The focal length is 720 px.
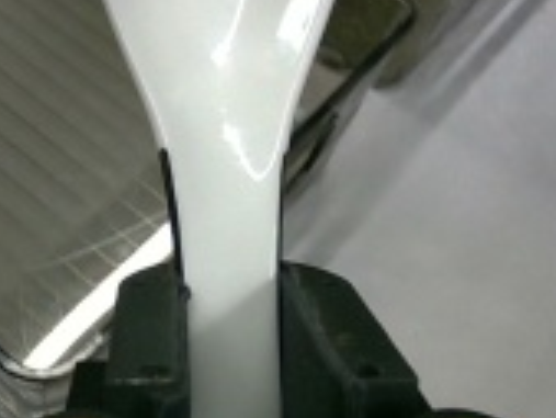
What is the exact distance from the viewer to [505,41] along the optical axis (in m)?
0.333

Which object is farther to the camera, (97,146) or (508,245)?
(508,245)

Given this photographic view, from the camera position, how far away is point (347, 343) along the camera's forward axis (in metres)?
0.077

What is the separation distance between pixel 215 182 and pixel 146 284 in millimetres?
16

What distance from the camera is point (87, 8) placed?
285 mm

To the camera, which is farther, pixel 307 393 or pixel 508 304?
pixel 508 304

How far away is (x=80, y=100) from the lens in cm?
26.1

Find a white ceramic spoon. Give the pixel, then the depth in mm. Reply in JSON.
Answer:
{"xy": [222, 90], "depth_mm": 92}

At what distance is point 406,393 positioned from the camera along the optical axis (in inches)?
2.79

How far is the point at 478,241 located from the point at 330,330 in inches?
8.08

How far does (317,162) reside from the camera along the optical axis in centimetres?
24.4

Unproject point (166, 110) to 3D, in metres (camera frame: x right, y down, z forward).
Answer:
(-0.014, -0.012, 0.090)

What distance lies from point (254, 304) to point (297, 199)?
0.576ft

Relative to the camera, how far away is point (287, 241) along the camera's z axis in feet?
0.832

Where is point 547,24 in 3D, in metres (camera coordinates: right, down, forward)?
(0.117, -0.080, 0.345)

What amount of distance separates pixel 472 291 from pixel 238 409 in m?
0.189

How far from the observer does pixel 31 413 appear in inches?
6.25

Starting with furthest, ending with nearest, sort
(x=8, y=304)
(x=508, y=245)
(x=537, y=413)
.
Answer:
(x=508, y=245) → (x=537, y=413) → (x=8, y=304)
